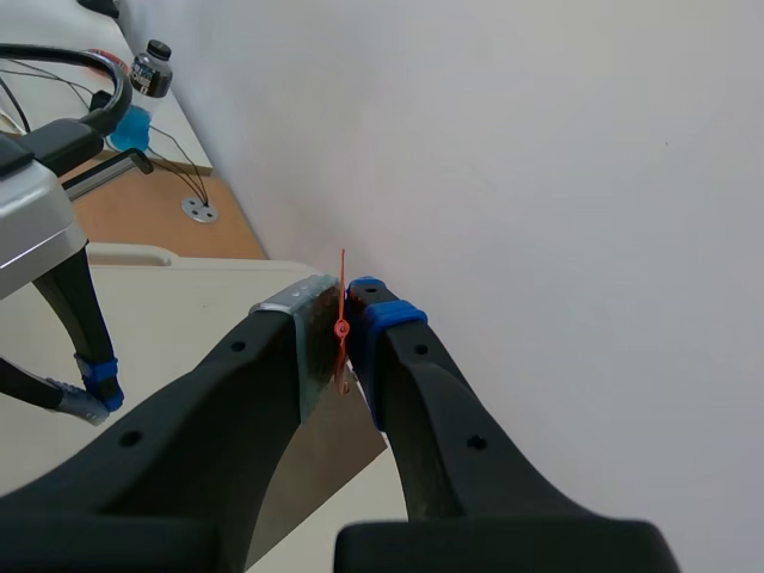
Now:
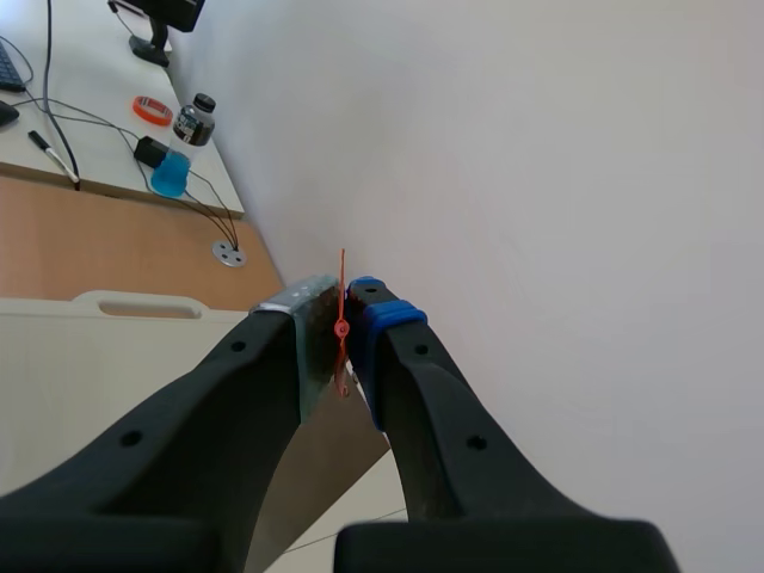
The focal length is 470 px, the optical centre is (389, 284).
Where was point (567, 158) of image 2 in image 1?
[534, 86]
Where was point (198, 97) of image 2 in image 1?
[152, 44]
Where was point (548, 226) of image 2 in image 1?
[517, 157]
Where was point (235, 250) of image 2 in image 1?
[206, 206]
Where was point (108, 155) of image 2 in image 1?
[60, 111]
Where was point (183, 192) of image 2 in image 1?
[146, 149]
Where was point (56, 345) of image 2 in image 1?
[20, 294]
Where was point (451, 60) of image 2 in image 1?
out of view
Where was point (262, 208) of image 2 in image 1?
[231, 164]
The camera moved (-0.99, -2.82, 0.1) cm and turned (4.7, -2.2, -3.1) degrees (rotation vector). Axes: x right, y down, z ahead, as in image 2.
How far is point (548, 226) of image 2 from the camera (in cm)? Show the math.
Same point in image 1: (517, 157)
Lens distortion: small
Without the rotation = (517, 157) rotated by (-4.7, 2.2, 3.1) degrees = (540, 204)
Disparity in y = 204 - 226 = -22 px
Pixels from centre = 204 - 284 = -80 px
Depth = (focal length * move down - pixels from centre * move ahead) / disparity = (470 * (-2.82) - (-80) * 0.1) / (-22) = (-1325.4 - (-8)) / (-22) = -1317.4 / (-22) = 59.9 cm
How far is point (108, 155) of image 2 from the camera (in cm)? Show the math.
Same point in image 1: (60, 111)
Lens distortion: small
Without the rotation = (60, 111) rotated by (-4.7, 2.2, 3.1) degrees = (103, 141)
Disparity in y = 141 - 155 = -14 px
Pixels from centre = 141 - 284 = -143 px
Depth = (focal length * move down - pixels from centre * move ahead) / disparity = (470 * (-2.82) - (-143) * 0.1) / (-14) = (-1325.4 - (-14.3)) / (-14) = -1311.1 / (-14) = 93.6 cm
